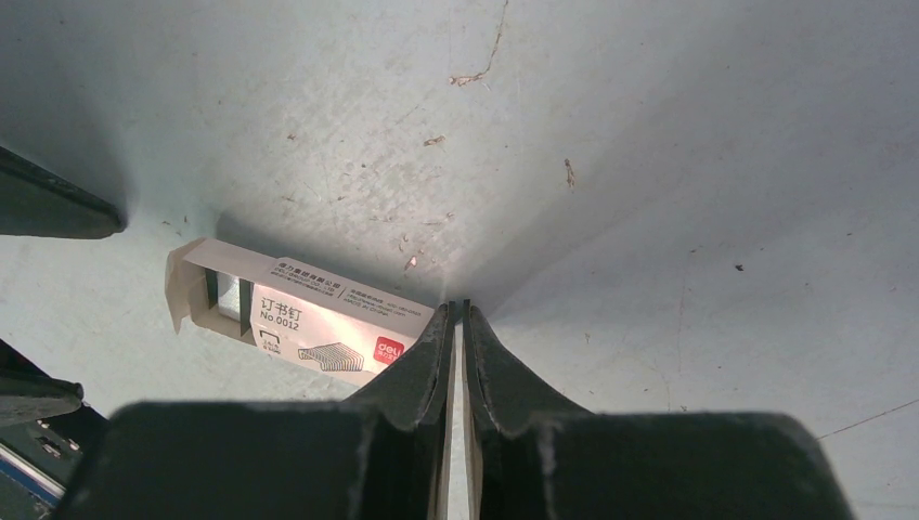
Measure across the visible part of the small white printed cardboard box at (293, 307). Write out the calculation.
True size ≈ 3.1 cm
Opposite edges: (279, 357), (306, 264)
Size in the image = √((306 - 279)² + (357 - 264)²) = 97 px
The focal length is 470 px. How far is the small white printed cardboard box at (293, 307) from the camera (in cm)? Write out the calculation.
Depth = focal length · true size / size in the image = 470 · 3.1 / 97 = 15.0 cm
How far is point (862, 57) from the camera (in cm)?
9.9
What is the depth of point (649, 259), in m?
0.130
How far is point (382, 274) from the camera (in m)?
0.151
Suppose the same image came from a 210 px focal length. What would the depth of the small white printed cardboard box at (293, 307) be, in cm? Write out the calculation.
Depth = focal length · true size / size in the image = 210 · 3.1 / 97 = 6.7 cm
